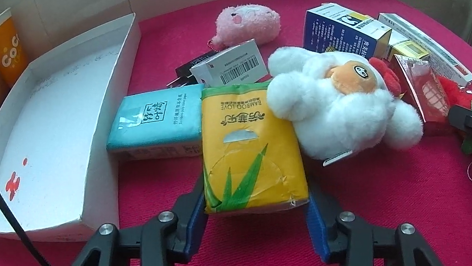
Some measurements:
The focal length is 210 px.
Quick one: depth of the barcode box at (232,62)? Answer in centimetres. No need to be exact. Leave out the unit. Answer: 15
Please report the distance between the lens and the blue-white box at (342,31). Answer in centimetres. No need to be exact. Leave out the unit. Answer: 17
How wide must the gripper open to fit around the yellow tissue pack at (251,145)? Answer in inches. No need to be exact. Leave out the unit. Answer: 2
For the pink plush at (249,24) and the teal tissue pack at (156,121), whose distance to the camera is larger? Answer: pink plush
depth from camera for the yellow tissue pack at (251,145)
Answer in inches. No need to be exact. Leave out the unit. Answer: 4
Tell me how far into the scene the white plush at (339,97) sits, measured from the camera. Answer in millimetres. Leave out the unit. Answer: 99
